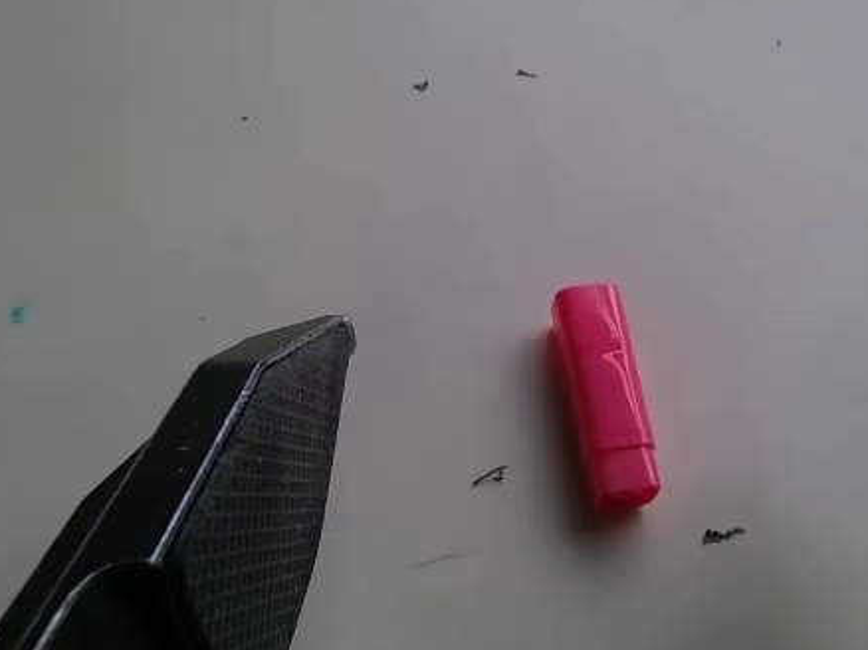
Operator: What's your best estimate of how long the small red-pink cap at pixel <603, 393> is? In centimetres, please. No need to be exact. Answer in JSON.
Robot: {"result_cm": 3}
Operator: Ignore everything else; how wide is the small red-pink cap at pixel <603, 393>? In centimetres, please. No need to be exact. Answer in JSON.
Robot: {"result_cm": 1}
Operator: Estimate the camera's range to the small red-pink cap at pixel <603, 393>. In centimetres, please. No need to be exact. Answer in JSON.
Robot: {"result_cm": 11}
